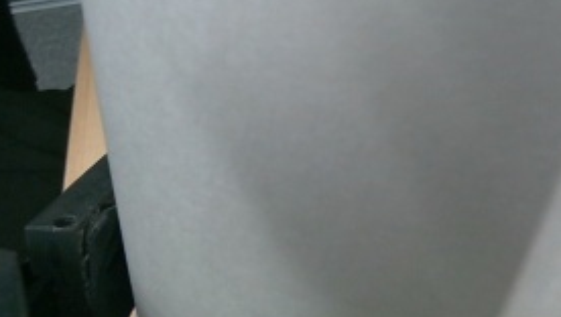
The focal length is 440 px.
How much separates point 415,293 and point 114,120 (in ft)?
0.138

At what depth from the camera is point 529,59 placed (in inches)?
1.55

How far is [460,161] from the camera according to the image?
4.4 cm

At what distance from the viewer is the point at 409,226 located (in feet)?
0.159

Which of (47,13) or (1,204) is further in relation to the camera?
(47,13)

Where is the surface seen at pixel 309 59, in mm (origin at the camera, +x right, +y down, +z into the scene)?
(3, -9, 41)

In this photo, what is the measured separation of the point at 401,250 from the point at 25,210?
9.68 inches

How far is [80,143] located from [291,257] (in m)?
0.257

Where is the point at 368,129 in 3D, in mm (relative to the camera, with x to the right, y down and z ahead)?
(9, -3, 44)

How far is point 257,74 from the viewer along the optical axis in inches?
1.70

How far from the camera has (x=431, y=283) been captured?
5.2cm

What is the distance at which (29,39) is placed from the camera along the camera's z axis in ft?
3.760

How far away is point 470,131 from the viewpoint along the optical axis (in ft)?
0.140

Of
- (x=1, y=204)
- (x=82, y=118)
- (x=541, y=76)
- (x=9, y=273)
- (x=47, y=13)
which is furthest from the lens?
(x=47, y=13)

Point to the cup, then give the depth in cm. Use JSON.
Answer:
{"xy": [399, 122], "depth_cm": 4.3}

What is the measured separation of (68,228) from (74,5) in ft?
4.371

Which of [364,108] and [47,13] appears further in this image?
[47,13]

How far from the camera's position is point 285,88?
0.142 feet
